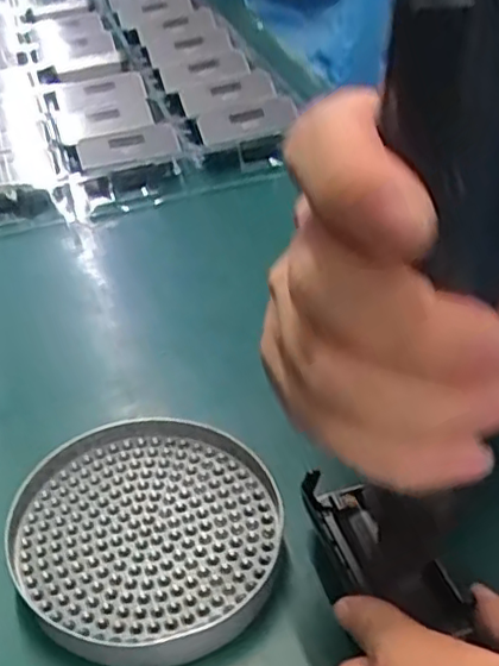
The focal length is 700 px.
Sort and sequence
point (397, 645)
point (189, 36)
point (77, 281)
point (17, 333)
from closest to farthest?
point (397, 645)
point (17, 333)
point (77, 281)
point (189, 36)

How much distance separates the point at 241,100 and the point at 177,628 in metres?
0.446

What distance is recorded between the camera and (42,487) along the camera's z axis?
30.6 cm

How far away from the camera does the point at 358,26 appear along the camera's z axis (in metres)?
0.994

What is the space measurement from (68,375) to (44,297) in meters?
0.082

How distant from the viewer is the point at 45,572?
0.272 meters

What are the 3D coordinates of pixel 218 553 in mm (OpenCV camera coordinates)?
(-12, 90, 279)

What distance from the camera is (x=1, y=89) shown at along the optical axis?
640mm

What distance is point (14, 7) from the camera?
798 mm

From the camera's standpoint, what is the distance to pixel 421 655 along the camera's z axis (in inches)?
7.60

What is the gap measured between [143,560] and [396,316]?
15.8 centimetres

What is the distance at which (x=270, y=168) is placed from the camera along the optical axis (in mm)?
543

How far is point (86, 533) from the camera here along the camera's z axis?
0.943 ft

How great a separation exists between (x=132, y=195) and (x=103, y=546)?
0.302 meters

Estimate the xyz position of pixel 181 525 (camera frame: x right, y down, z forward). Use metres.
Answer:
(-0.029, 0.082, 0.290)

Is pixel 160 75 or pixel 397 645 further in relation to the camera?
pixel 160 75

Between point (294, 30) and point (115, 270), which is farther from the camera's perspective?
point (294, 30)

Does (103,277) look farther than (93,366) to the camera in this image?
Yes

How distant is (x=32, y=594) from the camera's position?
26.4 cm

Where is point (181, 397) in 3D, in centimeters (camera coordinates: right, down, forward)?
(-3.6, 3.5, 37.1)

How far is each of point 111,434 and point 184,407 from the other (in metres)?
0.053

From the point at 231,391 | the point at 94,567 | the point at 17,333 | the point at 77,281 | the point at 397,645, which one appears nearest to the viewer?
the point at 397,645

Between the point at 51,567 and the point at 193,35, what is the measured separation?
56.2cm
